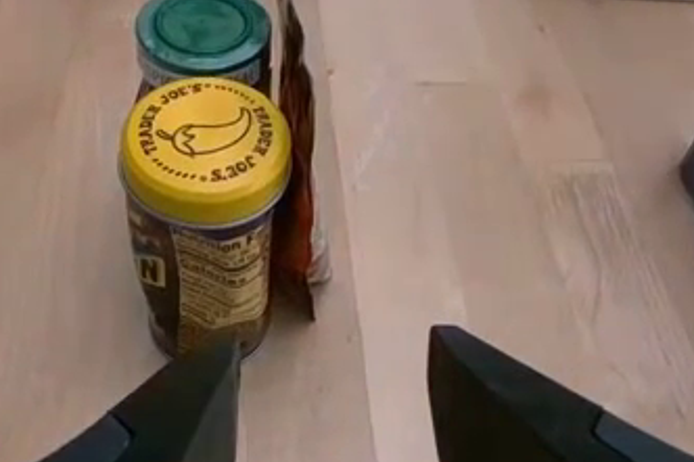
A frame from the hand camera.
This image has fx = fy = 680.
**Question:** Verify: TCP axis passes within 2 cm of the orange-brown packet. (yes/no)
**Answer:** Yes

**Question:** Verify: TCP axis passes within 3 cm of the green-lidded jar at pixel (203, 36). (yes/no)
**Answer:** No

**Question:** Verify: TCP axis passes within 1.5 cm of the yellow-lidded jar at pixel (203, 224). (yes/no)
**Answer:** No

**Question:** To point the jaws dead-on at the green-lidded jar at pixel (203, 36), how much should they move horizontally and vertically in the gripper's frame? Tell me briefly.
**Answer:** Go 3.2 cm to the left and 4.0 cm up.

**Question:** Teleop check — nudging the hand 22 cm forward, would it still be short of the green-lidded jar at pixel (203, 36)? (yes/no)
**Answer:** No

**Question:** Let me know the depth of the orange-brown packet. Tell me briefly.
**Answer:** Roughly 19.9 cm.

